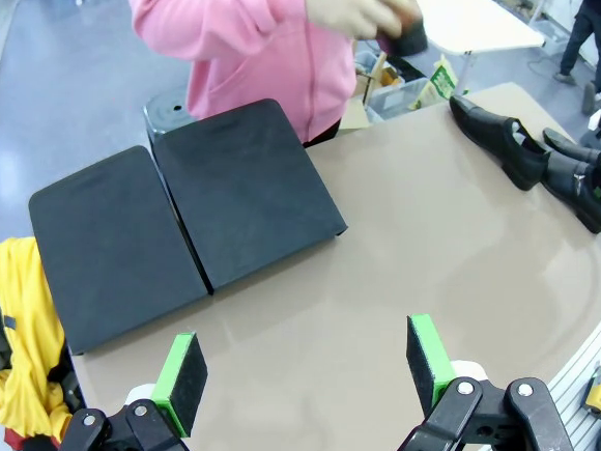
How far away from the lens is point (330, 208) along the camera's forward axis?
1.825 feet

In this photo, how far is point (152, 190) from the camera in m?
0.513

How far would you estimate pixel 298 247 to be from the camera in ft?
1.735

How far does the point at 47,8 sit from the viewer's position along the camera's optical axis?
2.954 meters

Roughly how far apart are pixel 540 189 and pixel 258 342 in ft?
2.154

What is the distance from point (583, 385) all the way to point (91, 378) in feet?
3.113

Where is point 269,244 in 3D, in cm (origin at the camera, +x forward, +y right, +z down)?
(52.3, -4.3, 2.6)

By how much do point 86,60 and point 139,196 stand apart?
2.644 meters

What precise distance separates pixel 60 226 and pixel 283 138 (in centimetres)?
36.5

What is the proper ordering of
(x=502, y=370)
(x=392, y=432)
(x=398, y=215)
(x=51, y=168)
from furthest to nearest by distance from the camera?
(x=51, y=168)
(x=398, y=215)
(x=502, y=370)
(x=392, y=432)

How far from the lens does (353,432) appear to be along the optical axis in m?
0.456

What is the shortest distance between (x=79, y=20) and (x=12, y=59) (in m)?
0.734

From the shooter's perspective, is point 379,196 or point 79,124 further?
point 79,124

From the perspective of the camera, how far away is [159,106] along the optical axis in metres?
1.474

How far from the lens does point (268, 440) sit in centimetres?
44.6

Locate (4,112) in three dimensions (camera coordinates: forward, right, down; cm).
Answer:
(208.0, -219.0, -84.2)

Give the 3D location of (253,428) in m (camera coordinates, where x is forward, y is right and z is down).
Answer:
(0.453, -0.063, 0.272)

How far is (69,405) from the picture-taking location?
31.57 inches

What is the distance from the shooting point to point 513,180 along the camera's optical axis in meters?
0.692

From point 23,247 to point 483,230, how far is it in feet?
3.222

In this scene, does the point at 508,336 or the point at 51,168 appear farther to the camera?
the point at 51,168

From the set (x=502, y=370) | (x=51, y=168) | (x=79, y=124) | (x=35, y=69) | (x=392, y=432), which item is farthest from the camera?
(x=35, y=69)

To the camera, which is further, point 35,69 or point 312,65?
point 35,69
